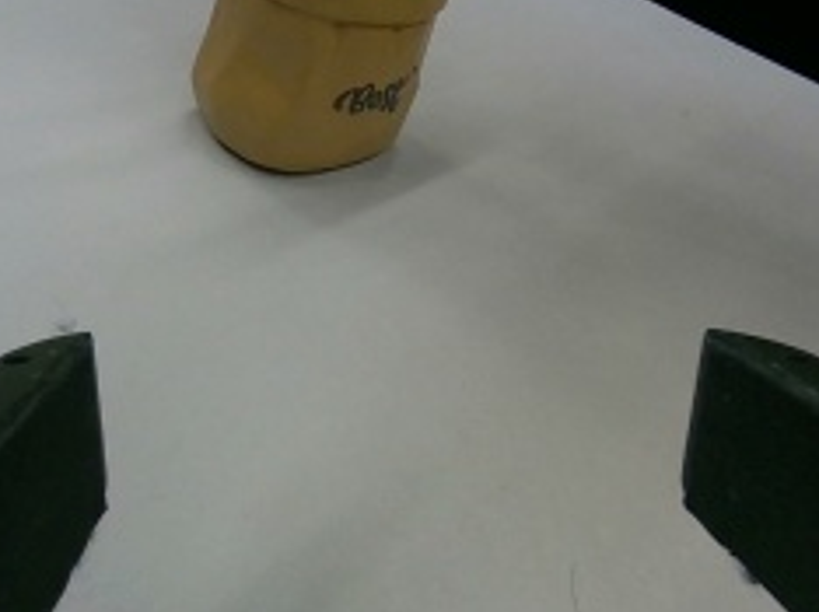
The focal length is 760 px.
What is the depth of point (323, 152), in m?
0.27
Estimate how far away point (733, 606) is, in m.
0.19
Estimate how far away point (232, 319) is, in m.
0.22
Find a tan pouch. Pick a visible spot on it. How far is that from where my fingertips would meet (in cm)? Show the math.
Where the fingertips would meet: pixel (400, 369), depth ≈ 11.4 cm
Tan pouch: pixel (316, 36), depth ≈ 24.4 cm
Ahead = object depth - fingertip depth = 24.4 - 11.4 = 13.0 cm
Right of the fingertips ≈ -1.6 cm
Down from the fingertips ≈ -9.8 cm
Distance = √(ahead² + right² + down²) = √(13.0² + (-1.6)² + (-9.8)²) = 16.4 cm
